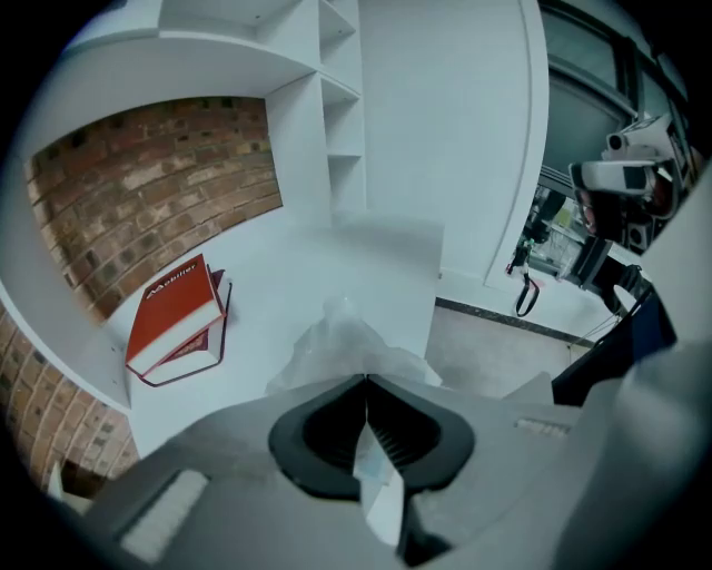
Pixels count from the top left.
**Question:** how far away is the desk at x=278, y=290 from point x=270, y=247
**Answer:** 0.224 m

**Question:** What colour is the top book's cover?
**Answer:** orange-red

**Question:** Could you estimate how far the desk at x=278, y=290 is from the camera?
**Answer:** 0.312 m

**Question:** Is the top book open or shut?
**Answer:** shut

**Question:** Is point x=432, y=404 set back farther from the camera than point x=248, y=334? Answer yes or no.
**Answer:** no

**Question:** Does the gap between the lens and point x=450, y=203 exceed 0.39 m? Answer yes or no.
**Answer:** yes

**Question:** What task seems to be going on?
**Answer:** handling a clear plastic bag

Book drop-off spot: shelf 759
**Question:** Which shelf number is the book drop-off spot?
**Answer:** 759

